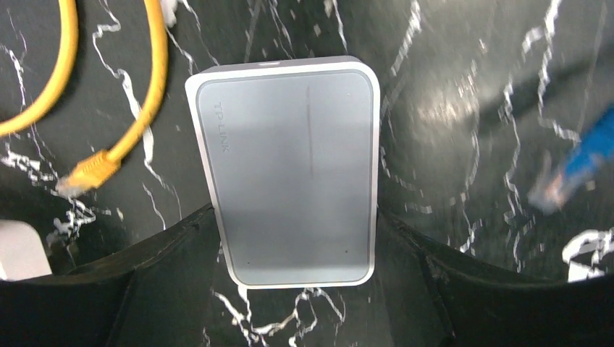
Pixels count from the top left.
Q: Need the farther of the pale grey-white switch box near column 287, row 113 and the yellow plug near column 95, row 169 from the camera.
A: the yellow plug
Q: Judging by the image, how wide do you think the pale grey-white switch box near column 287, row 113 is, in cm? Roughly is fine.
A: 7 cm
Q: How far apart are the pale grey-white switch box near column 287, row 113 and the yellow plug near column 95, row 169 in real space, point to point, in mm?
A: 121 mm
